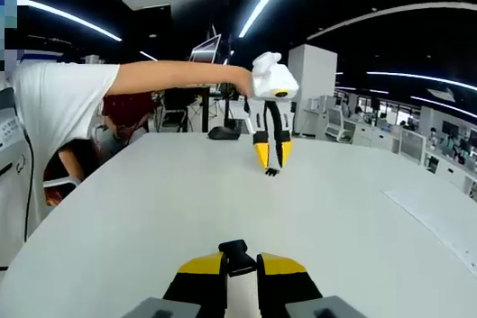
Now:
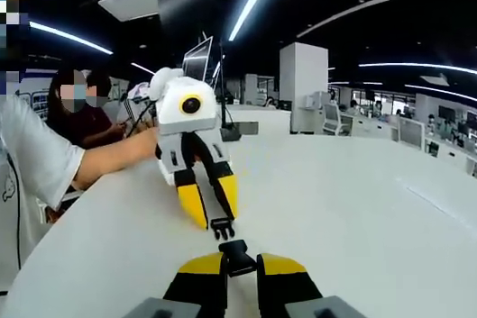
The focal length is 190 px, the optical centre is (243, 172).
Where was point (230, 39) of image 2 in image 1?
[240, 36]
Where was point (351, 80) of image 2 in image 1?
[358, 87]
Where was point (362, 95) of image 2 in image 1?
[368, 103]
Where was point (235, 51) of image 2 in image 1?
[244, 48]
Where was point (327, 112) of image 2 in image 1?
[331, 116]
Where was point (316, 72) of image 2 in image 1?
[324, 76]
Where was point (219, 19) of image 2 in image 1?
[229, 16]
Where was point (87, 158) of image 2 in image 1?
moved
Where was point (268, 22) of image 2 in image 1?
[279, 22]
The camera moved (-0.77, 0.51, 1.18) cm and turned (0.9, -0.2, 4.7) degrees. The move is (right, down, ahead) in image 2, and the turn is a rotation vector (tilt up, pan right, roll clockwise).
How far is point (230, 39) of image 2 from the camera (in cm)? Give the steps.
Match in image 1: (240, 36)
Lens distortion: too large to triangulate
Depth by eye ≈ 416.4 cm
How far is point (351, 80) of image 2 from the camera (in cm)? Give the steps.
Match in image 1: (358, 87)
Lens distortion: too large to triangulate
Depth by eye ≈ 482.7 cm
